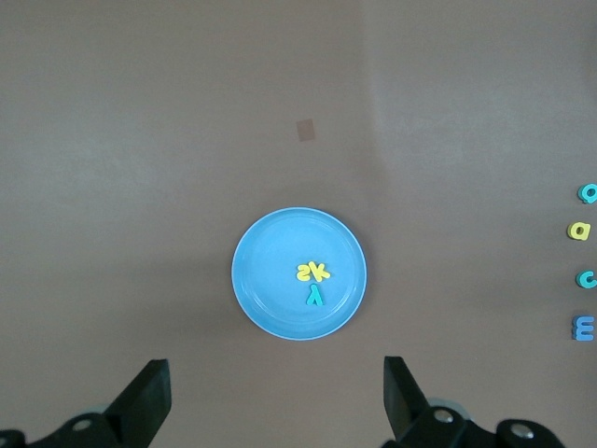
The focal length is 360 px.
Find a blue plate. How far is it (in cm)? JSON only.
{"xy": [299, 268], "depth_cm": 54.4}
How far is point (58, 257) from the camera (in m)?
0.58
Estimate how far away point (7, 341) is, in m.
0.60
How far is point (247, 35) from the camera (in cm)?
52.3
